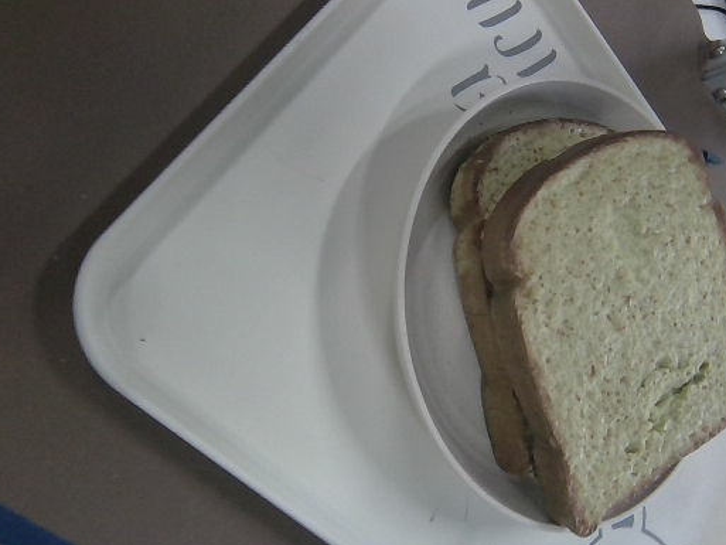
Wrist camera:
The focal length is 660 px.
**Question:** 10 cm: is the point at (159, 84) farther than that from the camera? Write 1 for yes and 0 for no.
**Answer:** 1

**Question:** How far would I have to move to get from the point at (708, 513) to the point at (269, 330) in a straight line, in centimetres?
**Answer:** 28.3 cm

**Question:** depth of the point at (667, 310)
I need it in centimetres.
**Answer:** 26.4 cm

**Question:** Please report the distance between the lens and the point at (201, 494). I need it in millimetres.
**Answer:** 230 mm

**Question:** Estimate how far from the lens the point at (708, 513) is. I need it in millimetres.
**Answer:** 363 mm

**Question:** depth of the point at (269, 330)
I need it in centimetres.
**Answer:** 24.5 cm

